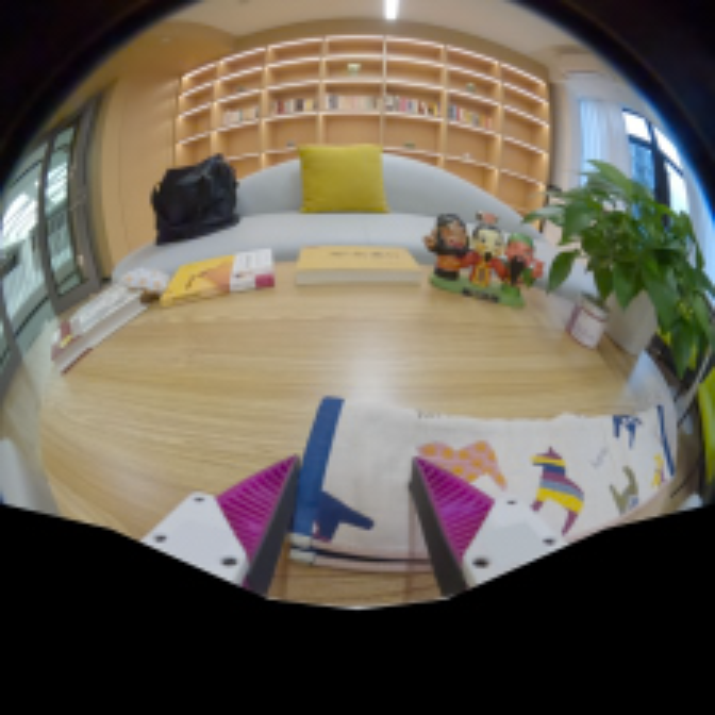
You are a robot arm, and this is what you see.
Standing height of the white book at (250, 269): 2.6cm
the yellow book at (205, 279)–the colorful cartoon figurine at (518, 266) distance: 53.0cm
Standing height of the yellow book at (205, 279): 2.6cm
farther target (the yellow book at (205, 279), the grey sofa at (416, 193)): the grey sofa
